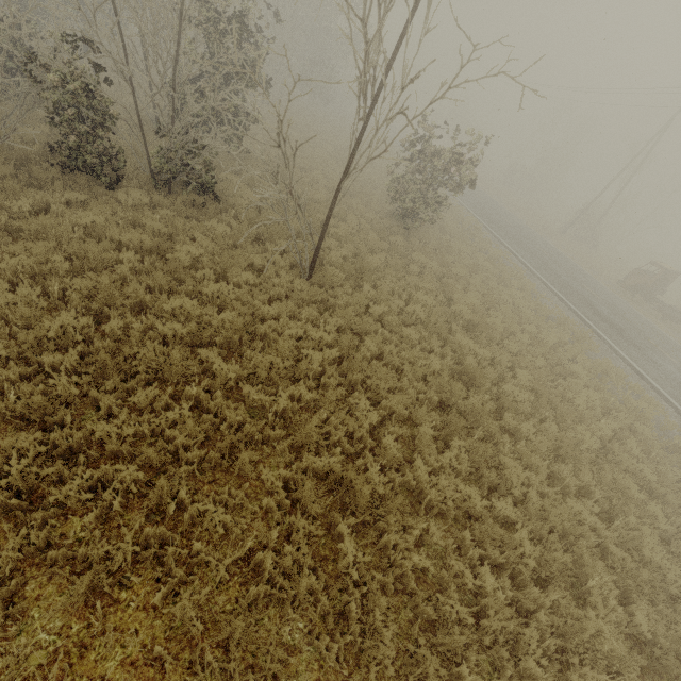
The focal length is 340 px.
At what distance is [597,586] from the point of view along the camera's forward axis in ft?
18.1

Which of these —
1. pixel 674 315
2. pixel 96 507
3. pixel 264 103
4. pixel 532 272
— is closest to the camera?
pixel 96 507

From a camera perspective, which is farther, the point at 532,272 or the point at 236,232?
the point at 532,272

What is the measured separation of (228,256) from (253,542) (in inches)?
272

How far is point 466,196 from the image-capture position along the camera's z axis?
29016 mm

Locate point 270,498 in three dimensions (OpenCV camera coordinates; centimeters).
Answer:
(-106, 241, 519)

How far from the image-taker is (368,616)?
4457 mm

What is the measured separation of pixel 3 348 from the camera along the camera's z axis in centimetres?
546

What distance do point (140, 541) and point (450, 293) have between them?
11146mm

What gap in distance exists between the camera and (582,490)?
25.1 ft

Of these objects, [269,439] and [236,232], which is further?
[236,232]

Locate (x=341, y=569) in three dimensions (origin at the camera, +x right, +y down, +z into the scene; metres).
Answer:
(0.01, 3.16, 4.69)

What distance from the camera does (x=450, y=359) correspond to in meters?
9.66

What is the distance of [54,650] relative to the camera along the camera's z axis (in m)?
3.37

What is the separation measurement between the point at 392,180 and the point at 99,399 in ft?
47.5

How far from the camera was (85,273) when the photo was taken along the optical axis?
6.92m

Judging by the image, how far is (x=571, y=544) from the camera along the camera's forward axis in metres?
6.30

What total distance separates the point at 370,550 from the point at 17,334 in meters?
6.63

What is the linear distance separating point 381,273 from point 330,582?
30.1 feet

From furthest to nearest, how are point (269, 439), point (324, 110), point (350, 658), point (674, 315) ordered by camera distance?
point (324, 110)
point (674, 315)
point (269, 439)
point (350, 658)

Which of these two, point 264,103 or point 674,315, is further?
point 264,103
